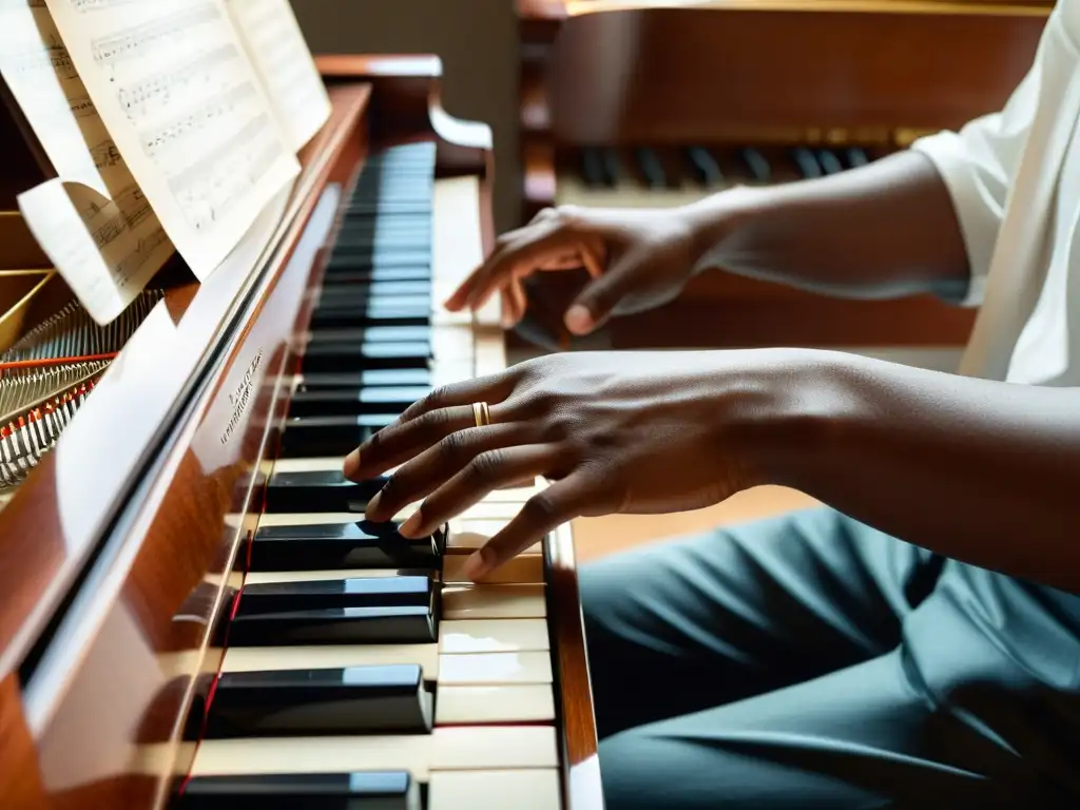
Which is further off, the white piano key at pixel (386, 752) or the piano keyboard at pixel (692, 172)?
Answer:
piano keyboard
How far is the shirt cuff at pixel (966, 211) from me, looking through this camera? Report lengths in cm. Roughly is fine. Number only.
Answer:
90
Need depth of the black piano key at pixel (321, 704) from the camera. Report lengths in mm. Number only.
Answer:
576
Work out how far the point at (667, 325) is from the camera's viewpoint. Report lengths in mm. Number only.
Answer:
1386
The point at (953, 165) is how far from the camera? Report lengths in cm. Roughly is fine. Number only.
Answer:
90
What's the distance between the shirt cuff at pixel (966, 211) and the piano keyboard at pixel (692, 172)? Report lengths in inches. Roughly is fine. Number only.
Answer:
19
